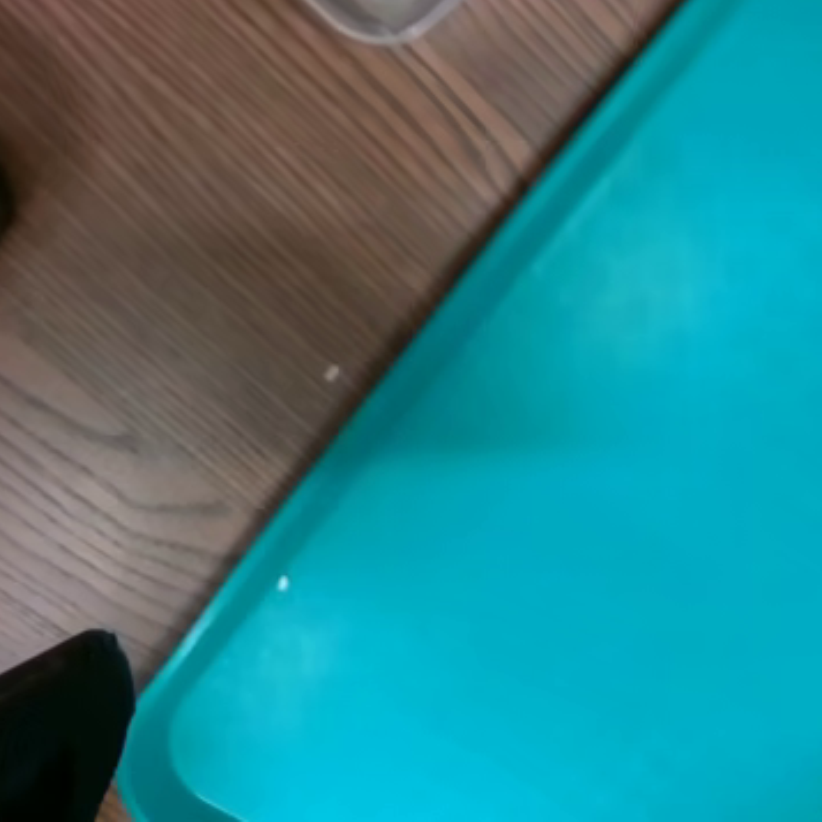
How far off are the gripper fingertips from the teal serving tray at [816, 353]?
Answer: Approx. 21.4 cm.
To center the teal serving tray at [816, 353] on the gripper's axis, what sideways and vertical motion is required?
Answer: 11.7 cm to the right / 2.7 cm down.
